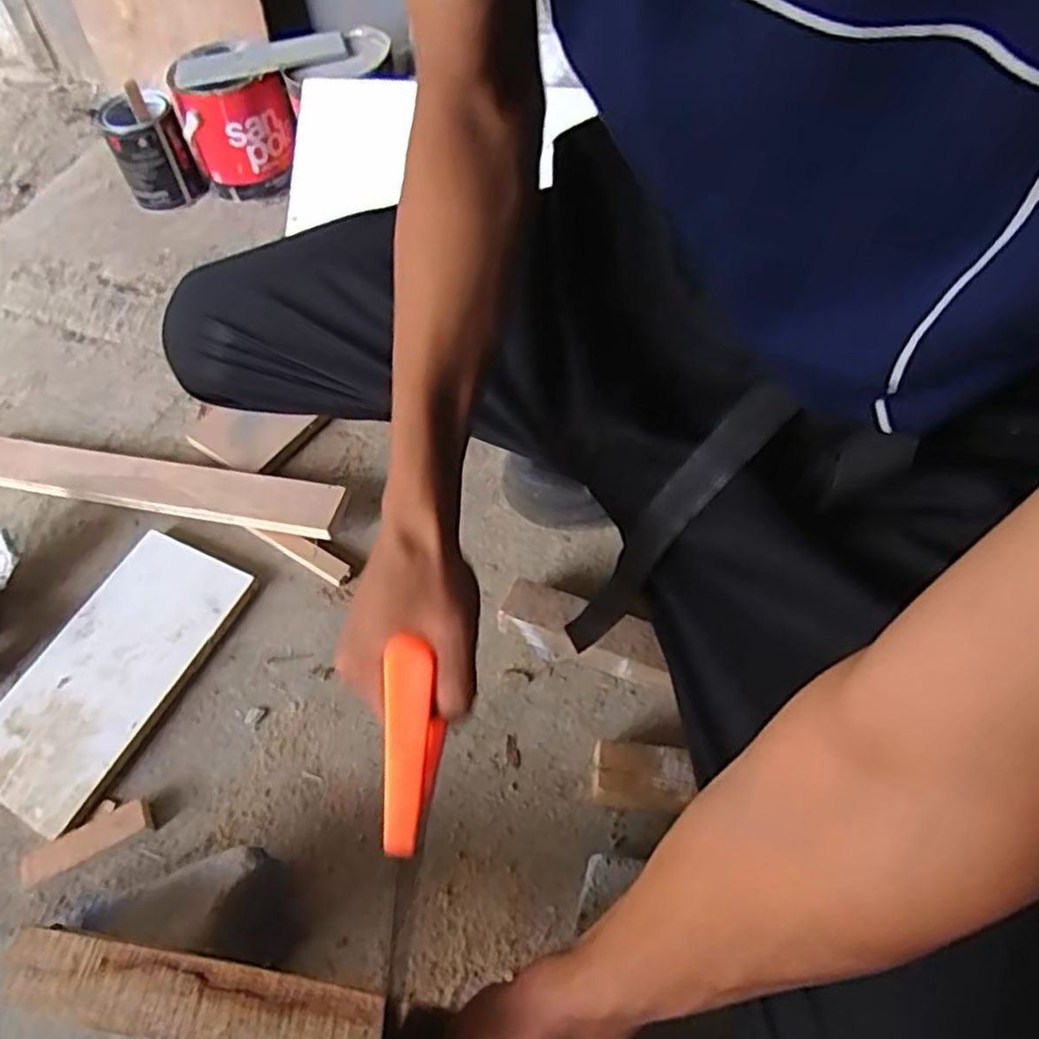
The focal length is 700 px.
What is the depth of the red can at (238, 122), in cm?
103.6
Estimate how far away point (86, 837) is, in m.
0.555
